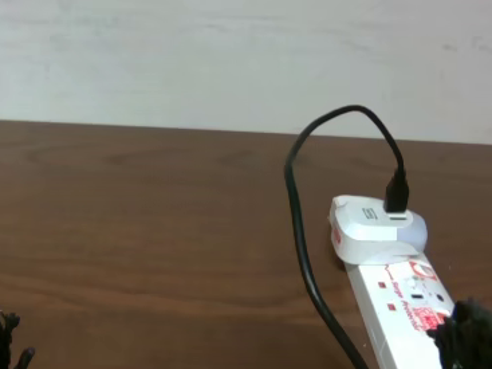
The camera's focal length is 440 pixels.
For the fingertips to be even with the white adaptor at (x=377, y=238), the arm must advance 21.5 centimetres.
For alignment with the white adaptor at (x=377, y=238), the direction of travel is right.
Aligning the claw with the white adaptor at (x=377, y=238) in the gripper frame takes 12.1 centimetres to the right and 10.0 centimetres down.
